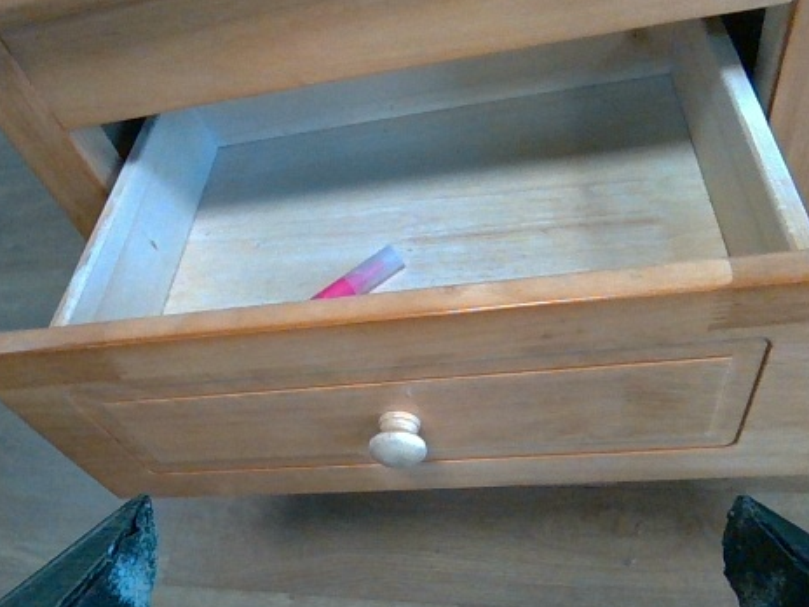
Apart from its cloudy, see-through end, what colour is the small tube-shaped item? It is bright pink.
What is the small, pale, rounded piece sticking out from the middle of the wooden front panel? A knob
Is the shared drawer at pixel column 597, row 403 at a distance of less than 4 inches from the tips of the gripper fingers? no
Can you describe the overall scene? A wooden drawer is pulled open from a piece of furniture, above a wood-look floor. Its pale interior is nearly empty, with one small tube-shaped item lying near the front. Two dark gripper tips show at the lower corners of the view.
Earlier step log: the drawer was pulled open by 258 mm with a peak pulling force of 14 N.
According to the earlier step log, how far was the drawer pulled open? The drawer was pulled open by 258 mm.
